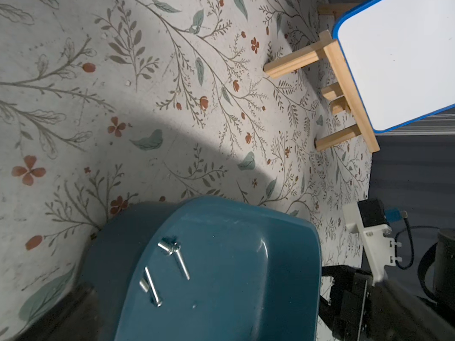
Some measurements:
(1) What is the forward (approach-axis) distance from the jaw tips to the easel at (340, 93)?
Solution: Looks like 27.9 centimeters.
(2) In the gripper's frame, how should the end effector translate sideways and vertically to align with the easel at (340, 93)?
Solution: Move 13.6 centimeters right and 3.2 centimeters down.
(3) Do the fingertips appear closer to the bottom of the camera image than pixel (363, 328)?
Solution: No.
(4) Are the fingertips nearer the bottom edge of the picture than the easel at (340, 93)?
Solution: Yes.
